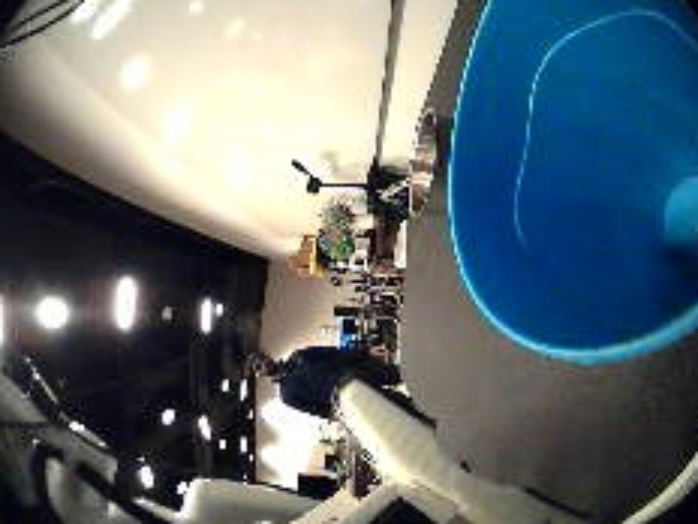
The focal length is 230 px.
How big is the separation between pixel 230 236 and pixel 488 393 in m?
4.083

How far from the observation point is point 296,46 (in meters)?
0.535

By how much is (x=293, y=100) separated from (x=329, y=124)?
20.3cm

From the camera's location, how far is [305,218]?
7.698ft

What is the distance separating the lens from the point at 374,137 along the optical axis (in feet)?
3.255

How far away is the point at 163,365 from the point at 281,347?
11.109 feet

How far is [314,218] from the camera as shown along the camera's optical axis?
235.8 cm

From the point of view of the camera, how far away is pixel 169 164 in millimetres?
1308

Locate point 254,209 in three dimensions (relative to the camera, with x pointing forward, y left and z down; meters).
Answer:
(2.188, 0.957, -0.522)

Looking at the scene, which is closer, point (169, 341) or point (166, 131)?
point (166, 131)

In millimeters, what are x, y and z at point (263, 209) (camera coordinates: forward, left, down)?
(2185, 858, -519)

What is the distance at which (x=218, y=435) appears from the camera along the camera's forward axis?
406.9 cm

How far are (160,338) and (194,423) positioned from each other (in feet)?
5.965

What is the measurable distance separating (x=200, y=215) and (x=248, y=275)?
359.0cm

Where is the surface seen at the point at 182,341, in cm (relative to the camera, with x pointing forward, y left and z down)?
(354.5, 304.4, 148.1)

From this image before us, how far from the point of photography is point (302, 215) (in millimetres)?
2262

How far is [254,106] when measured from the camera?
82.8cm

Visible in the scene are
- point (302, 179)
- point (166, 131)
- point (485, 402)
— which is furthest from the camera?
point (302, 179)

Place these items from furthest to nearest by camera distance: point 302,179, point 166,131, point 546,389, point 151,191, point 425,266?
point 151,191, point 302,179, point 166,131, point 425,266, point 546,389

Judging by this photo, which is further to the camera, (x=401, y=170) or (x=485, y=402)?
(x=401, y=170)

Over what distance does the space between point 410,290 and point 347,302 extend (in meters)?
5.719

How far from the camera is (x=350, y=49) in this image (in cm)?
54.1

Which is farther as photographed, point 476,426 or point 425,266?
point 425,266
